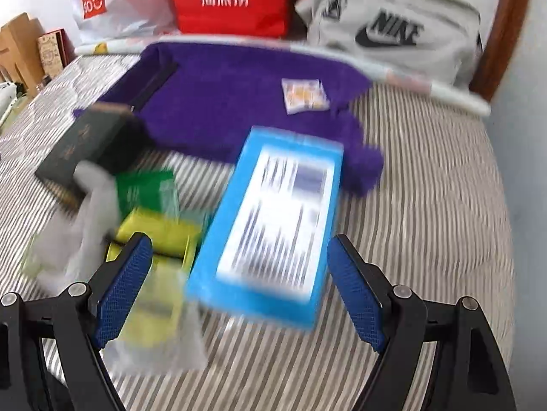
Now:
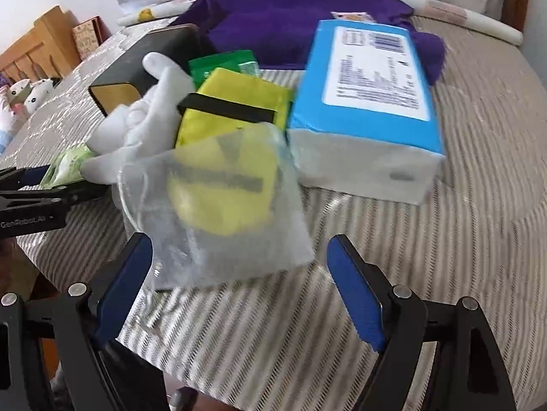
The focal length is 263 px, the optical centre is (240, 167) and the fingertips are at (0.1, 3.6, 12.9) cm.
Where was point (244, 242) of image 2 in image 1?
[156, 351]
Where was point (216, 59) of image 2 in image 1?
[141, 178]
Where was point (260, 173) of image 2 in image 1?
[169, 305]
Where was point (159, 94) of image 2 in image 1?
[89, 222]
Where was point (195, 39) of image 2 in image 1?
[130, 129]
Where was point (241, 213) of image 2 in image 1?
[154, 333]
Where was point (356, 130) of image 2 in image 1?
[237, 306]
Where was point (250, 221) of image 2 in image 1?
[160, 338]
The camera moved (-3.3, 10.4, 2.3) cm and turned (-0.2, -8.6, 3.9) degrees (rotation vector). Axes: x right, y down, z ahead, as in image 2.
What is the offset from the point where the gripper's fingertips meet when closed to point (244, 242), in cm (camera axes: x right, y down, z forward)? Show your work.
Same point in image 1: (156, 351)
Lens distortion: too large to triangulate
Depth ≈ 14.8 cm
Right of the camera ≈ 0.2 cm
Down from the camera ≈ 4.4 cm
From the fingertips = (right, down, depth) - fingertips = (0.2, 4.4, 14.8) - (0.1, 3.6, 12.9) = (0.1, 0.8, 1.9) cm
Between the fingers? no
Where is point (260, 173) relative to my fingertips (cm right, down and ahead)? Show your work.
Same point in image 1: (169, 305)
Lens distortion: too large to triangulate
Depth ≈ 15.9 cm
Right of the camera = (x - centre x) · depth / focal length = (260 - 240) · 15.9 / 263 = 1.2 cm
Down from the camera = (y - centre y) · depth / focal length = (173 - 167) · 15.9 / 263 = 0.4 cm
From the fingertips = (right, down, depth) - fingertips = (1.2, 0.4, 15.9) - (0.1, 3.6, 12.9) = (1.1, -3.2, 3.0) cm
Between the fingers? no
